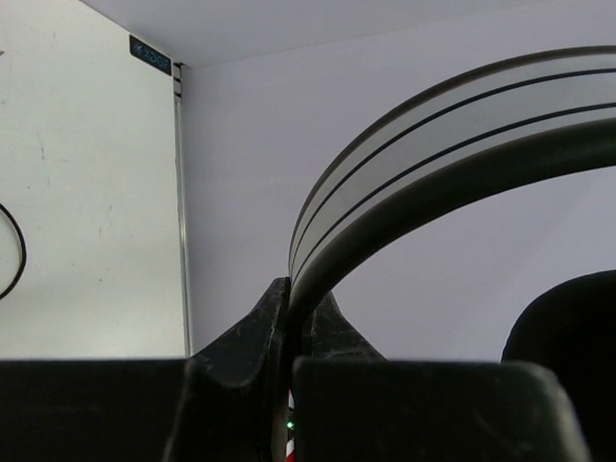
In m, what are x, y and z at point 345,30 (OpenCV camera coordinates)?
(0.065, -0.349, 0.751)

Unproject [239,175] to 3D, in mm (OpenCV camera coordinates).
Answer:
(-133, -108, 850)

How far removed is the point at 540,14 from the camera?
681mm

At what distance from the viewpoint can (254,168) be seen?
0.84 meters

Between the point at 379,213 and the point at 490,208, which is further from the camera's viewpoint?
the point at 490,208

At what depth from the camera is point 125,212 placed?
684 mm

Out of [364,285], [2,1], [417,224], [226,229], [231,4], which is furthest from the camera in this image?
[226,229]

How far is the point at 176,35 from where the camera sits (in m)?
0.75

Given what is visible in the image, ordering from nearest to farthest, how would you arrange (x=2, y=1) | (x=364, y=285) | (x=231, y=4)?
(x=2, y=1), (x=231, y=4), (x=364, y=285)

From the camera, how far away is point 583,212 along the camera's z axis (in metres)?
0.66

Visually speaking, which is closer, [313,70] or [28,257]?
[28,257]

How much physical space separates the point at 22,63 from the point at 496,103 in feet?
2.02

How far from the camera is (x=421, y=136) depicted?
9.6cm

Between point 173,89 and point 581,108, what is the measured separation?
843mm

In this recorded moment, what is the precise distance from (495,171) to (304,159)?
74.0 centimetres

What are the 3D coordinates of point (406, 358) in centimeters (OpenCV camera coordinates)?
(17.1, 22.3, 74.7)

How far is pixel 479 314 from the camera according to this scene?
2.327 ft

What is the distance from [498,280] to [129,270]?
1.951 feet

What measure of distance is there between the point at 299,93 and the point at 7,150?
480 mm

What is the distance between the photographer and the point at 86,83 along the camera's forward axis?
623 millimetres

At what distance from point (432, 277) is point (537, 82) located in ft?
2.21

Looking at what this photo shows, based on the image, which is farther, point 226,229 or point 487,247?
point 226,229

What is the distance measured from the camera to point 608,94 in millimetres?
83
